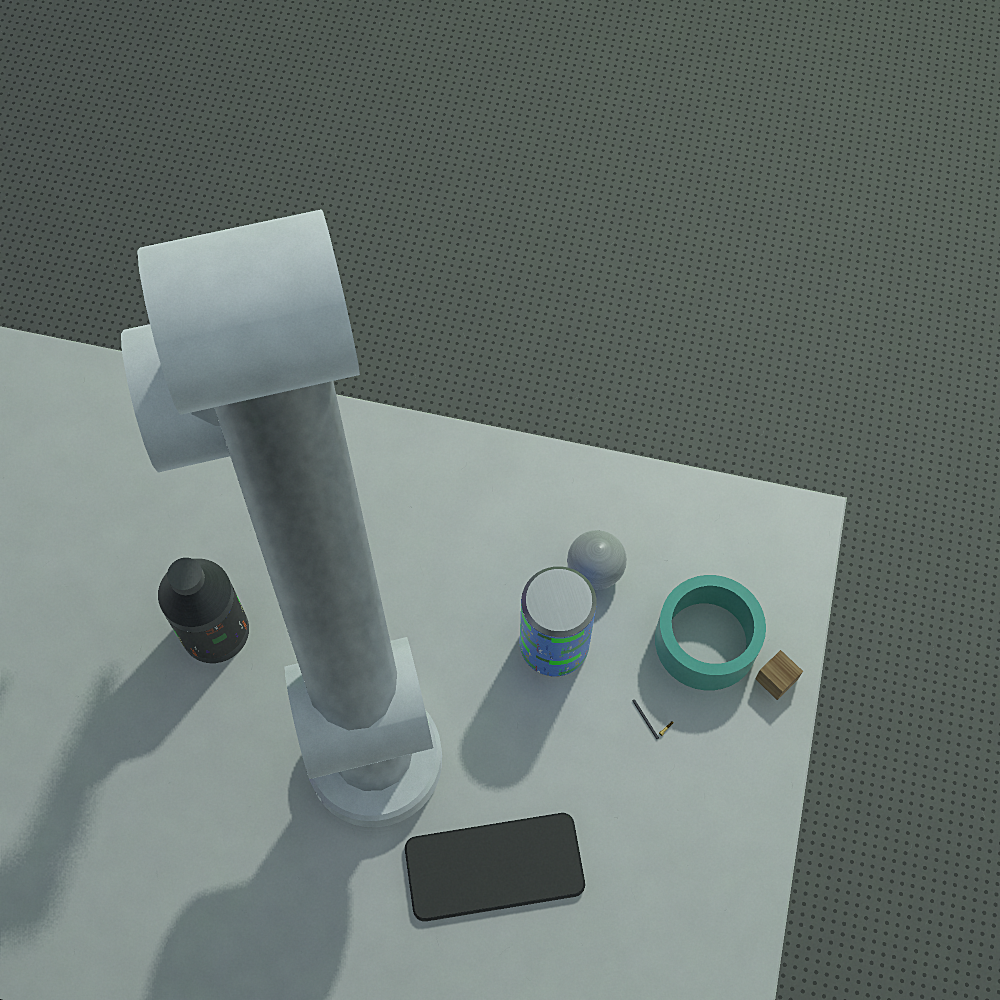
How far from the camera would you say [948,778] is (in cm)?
220.7

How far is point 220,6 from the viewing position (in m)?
2.815

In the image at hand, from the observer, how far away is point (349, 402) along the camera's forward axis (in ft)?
4.942

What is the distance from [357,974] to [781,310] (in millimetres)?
1583

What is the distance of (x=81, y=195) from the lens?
263.7 centimetres

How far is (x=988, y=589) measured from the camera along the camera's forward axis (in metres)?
2.331

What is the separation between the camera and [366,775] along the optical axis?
49.46 inches

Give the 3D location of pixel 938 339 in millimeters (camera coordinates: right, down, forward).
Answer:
(748, -274, 2517)

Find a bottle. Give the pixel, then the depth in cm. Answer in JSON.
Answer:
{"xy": [203, 609], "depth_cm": 129.1}

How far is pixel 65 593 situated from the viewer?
1421 mm

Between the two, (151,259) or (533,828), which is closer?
(151,259)

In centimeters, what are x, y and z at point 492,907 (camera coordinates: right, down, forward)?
(-0.7, 35.7, 129.3)

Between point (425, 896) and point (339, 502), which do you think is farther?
point (425, 896)

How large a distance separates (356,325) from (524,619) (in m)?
1.324

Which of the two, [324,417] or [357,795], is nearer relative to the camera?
[324,417]

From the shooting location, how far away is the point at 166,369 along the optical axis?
77.3 centimetres

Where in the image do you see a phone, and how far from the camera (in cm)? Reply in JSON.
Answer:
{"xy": [494, 867], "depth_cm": 130.7}

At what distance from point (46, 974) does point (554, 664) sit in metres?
0.518

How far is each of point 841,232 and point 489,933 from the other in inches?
66.19
